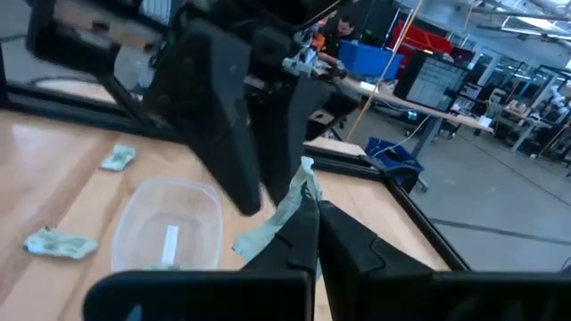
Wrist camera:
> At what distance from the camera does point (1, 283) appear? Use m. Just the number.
0.240
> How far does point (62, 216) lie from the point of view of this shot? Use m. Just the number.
0.314
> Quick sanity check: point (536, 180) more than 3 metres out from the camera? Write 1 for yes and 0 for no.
1
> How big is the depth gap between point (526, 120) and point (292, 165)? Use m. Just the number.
4.361
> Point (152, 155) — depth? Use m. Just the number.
0.463
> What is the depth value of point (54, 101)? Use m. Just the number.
0.483
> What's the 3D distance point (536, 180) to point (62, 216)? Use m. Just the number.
5.702
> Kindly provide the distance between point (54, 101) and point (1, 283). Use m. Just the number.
0.352
